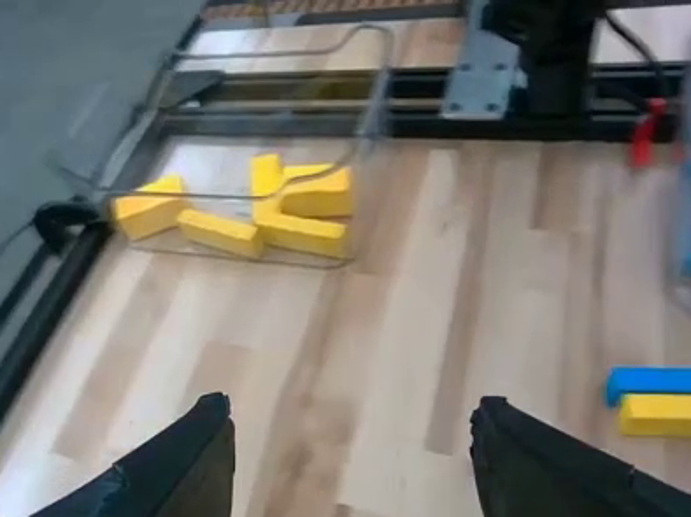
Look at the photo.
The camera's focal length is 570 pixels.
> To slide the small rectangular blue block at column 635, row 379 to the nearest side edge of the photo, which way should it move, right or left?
right
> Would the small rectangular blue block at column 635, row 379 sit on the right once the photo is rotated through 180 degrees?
no
